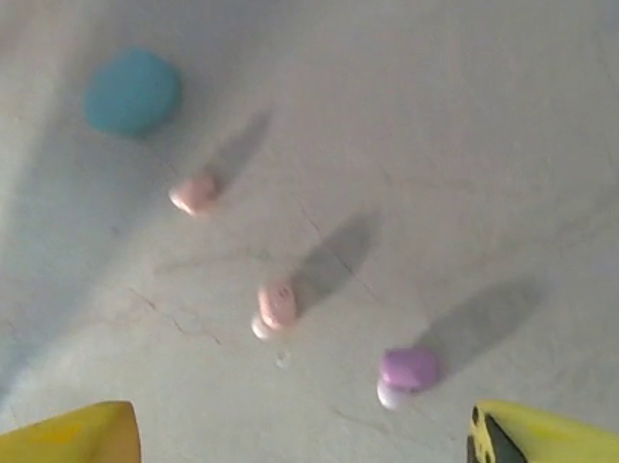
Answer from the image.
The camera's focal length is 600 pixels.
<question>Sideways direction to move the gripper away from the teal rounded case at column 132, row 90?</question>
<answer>Right.</answer>
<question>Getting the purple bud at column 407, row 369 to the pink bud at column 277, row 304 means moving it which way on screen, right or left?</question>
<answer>Left.</answer>
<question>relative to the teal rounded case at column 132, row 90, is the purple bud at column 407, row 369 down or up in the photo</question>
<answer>Down.</answer>
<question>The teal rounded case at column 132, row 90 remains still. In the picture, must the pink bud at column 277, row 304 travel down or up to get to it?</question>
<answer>Up.</answer>
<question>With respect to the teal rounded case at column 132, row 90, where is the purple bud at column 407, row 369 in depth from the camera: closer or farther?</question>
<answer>Closer.</answer>
